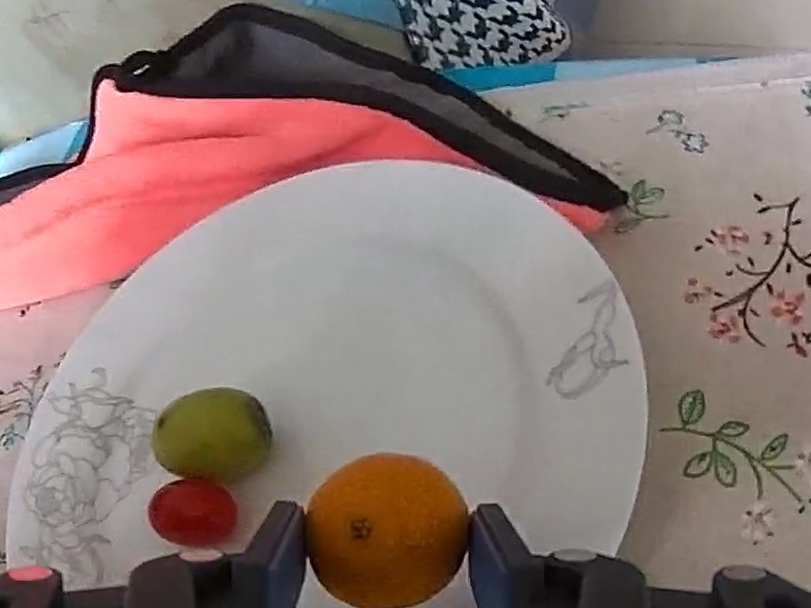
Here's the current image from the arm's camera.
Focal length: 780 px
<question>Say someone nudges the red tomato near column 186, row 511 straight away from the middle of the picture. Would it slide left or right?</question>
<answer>left</answer>
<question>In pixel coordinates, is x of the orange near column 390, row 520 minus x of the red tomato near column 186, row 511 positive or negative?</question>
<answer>positive</answer>
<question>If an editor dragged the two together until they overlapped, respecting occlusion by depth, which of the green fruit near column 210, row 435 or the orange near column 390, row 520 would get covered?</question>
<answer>the green fruit</answer>
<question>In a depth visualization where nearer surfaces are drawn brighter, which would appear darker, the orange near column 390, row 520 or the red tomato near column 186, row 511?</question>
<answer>the red tomato</answer>
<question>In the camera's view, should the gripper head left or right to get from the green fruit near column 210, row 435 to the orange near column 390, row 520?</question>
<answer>right</answer>
